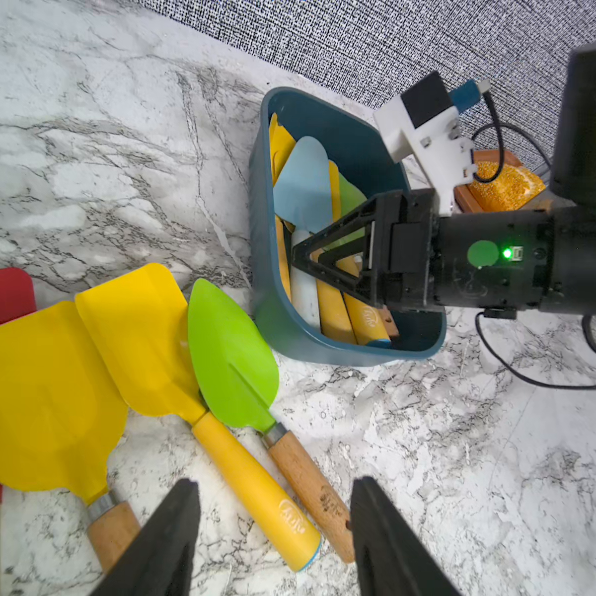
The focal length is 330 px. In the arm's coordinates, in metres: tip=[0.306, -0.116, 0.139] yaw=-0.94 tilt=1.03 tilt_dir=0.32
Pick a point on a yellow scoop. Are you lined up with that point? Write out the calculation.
Yellow scoop: at (29, 388)
Spot straight below the gripper: (172, 493)
Error right in the image ≈ -0.084 m
Error up in the image ≈ 0.045 m
Image right, in the arm's axes = (cos(yaw), sin(yaw)) = (cos(-0.94), sin(-0.94)) = (0.590, -0.808)
Image up, in the arm's axes = (-sin(yaw), cos(yaw)) = (0.808, 0.590)
Move = error right × image right + error up × image up = -0.084 × (0.590, -0.808) + 0.045 × (0.808, 0.590) = (-0.013, 0.094) m
Goal = tip + move = (0.306, -0.116) + (-0.013, 0.094) = (0.293, -0.022) m
Length of the move = √((-0.013)² + 0.094²) = 0.095 m
Lined up (within 0.02 m)? 0.095 ≥ 0.02, so no
